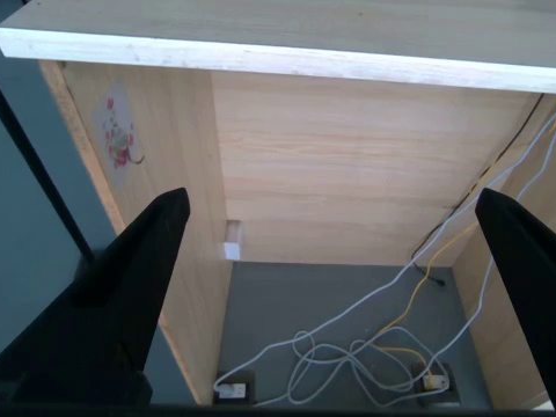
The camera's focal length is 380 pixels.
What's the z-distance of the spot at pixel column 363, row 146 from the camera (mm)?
Roughly 919 millimetres.

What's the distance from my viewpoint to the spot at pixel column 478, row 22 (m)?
Approximately 0.279 metres.

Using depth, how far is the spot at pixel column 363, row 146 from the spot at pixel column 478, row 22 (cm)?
Estimated: 64.3 centimetres.

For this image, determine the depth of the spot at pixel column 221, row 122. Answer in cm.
It's about 87.9 centimetres away.

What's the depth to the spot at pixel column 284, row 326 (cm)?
Estimated at 113.6 centimetres.

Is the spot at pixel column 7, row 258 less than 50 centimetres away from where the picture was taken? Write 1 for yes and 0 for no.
0

